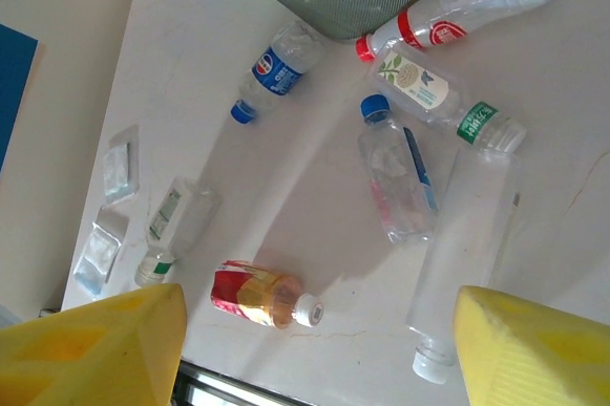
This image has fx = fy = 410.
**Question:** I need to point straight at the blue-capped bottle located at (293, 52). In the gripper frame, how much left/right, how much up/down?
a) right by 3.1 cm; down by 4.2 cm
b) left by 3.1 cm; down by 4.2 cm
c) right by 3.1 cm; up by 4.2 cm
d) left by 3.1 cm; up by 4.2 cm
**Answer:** b) left by 3.1 cm; down by 4.2 cm

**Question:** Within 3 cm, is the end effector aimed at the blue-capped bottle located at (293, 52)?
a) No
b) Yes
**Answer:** a) No

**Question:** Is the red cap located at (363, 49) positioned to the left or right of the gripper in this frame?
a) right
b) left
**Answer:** a) right

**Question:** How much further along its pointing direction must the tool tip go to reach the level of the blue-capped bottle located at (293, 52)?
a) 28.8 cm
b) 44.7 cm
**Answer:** b) 44.7 cm

